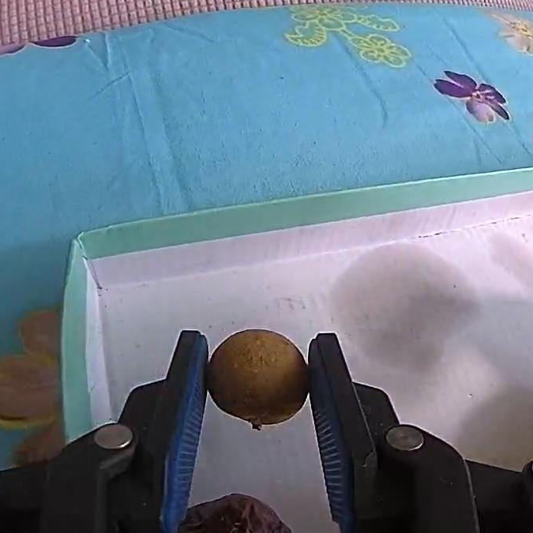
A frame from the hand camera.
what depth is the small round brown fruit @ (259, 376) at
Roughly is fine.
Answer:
10cm
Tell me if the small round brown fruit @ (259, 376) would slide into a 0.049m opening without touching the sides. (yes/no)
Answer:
yes
